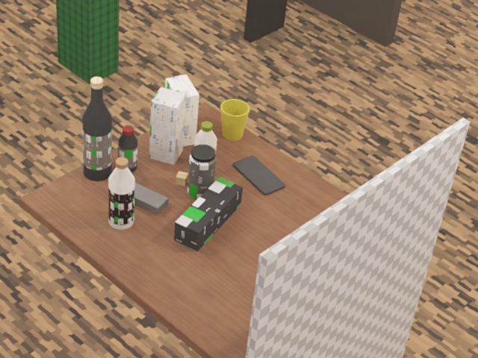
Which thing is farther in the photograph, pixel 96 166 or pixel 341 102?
pixel 341 102

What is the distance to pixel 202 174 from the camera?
8.604 feet

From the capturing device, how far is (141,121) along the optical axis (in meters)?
4.447

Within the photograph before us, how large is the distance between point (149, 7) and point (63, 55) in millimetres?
699

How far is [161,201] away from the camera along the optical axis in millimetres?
2627

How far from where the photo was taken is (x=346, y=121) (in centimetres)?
457.0

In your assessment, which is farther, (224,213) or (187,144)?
(187,144)

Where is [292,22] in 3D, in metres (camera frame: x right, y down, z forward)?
(0.274, -0.807, 5.200)

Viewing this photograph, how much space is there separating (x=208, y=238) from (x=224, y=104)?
476 millimetres

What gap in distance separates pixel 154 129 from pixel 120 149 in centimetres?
10.7

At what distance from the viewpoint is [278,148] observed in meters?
4.382

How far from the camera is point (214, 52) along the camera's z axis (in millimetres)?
4919

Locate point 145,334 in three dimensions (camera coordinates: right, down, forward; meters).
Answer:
(-0.325, 0.539, 3.511)

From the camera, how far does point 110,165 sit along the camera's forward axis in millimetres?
2707

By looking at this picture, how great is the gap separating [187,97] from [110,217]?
0.412 meters

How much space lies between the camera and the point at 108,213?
256.9 cm
